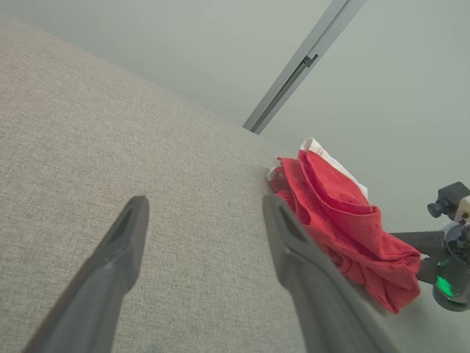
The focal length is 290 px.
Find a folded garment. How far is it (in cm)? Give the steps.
Pixel: (341, 211)
Edges: (293, 159), (412, 300)
Apparent size = √((412 - 293)² + (300 - 159)²) = 185 px
Actual size ≈ 18.6 cm
Distance from the camera = focal length × actual size / apparent size = 290 × 18.6 / 185 = 29.2 cm
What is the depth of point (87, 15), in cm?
60.1
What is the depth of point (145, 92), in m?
0.38
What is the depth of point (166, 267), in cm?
19.9
